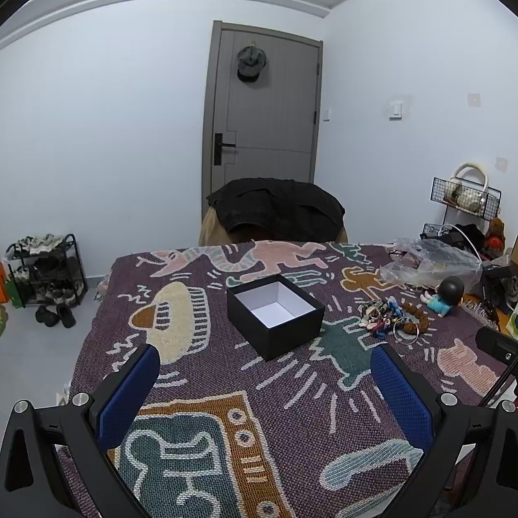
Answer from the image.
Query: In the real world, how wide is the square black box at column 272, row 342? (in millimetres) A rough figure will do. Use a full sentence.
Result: For the square black box at column 272, row 342, the width is 123 mm.
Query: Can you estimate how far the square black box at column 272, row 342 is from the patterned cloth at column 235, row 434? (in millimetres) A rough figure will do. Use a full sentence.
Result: The square black box at column 272, row 342 lies at a distance from the patterned cloth at column 235, row 434 of about 129 mm.
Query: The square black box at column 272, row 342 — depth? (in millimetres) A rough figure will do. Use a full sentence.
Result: The square black box at column 272, row 342 lies at roughly 318 mm from the camera.
